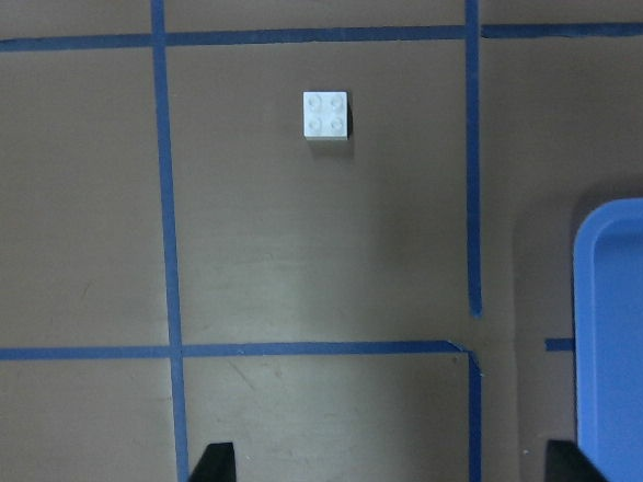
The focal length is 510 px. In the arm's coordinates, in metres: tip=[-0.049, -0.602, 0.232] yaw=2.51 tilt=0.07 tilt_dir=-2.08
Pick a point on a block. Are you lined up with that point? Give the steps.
Block: pixel (329, 115)
Going straight down, the gripper lands at: (374, 323)
Error right in the image ≈ -0.030 m
Error up in the image ≈ 0.161 m
Image right, in the arm's axes = (cos(yaw), sin(yaw)) = (cos(2.51), sin(2.51)) = (-0.807, 0.590)
Image up, in the arm's axes = (-sin(yaw), cos(yaw)) = (-0.590, -0.807)
Move = error right · image right + error up · image up = -0.030 · (-0.807, 0.590) + 0.161 · (-0.590, -0.807) = (-0.071, -0.148) m
Goal = tip + move = (-0.049, -0.602) + (-0.071, -0.148) = (-0.120, -0.750) m
Distance to move = √((-0.071)² + (-0.148)²) = 0.164 m
Lined up (within 0.02 m)? 0.164 ≥ 0.02, so no
